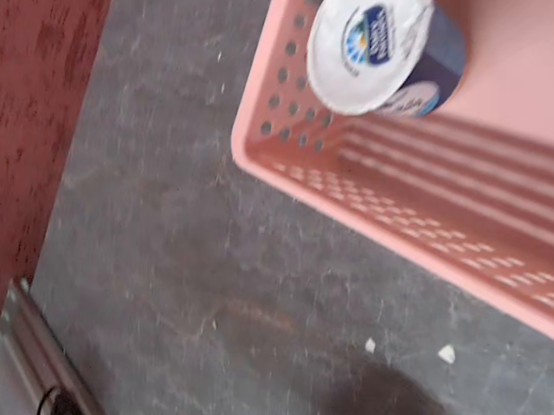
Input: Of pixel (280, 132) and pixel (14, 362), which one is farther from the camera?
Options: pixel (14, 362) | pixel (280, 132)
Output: pixel (14, 362)
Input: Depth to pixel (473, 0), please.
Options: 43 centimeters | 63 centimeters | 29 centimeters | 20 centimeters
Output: 29 centimeters
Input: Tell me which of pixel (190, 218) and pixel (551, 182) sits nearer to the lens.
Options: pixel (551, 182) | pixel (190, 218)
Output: pixel (551, 182)
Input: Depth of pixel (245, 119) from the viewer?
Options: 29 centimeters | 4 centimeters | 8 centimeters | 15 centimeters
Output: 29 centimeters
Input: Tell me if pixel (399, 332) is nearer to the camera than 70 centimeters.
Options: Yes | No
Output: Yes
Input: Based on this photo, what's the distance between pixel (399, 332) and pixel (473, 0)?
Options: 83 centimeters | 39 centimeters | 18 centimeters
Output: 18 centimeters
